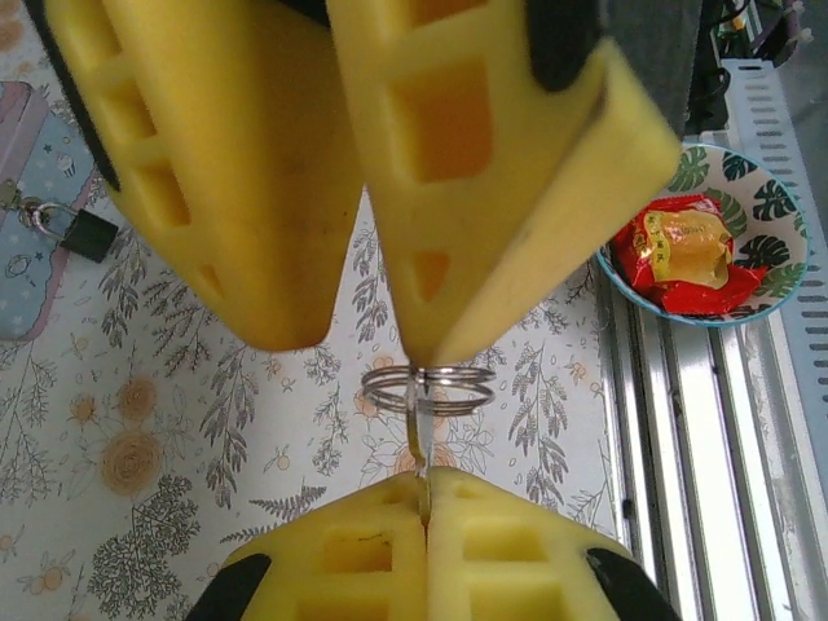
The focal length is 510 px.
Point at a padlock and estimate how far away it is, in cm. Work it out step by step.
Pixel: (91, 236)
Edges: (63, 246), (81, 210)
Size in the image = sqrt((81 - 63)^2 + (246 - 210)^2) = 40 px
Real size ≈ 2.9 cm
Distance = focal length * real size / size in the image = 510 * 2.9 / 40 = 37.0 cm
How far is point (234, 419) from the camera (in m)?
0.334
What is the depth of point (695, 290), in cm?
29.0
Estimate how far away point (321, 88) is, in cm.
8.7
